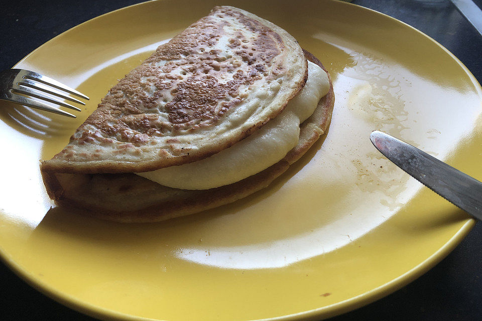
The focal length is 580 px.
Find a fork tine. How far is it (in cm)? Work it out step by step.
Location: (44, 98)
Edges: (12, 89), (81, 110)
Span in pixels = √((81 − 12)² + (110 − 89)²) = 72 px
Physical span ≈ 3.9 cm
Depth = focal length × physical span / span in pixels = 580 × 3.9 / 72 = 31.4 cm
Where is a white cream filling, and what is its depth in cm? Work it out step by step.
Location: (251, 145)
Edges: (174, 187), (328, 90)
Span in pixels = √((328 − 174)² + (187 − 90)²) = 182 px
Physical span ≈ 8.6 cm
Depth = focal length × physical span / span in pixels = 580 × 8.6 / 182 = 27.4 cm
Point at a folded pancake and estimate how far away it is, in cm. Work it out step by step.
Location: (195, 125)
Edges: (54, 199), (318, 60)
Span in pixels = √((318 − 54)² + (199 − 60)²) = 298 px
Physical span ≈ 14.1 cm
Depth = focal length × physical span / span in pixels = 580 × 14.1 / 298 = 27.4 cm
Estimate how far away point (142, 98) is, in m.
0.279
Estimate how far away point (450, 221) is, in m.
0.237
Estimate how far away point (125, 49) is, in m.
0.358
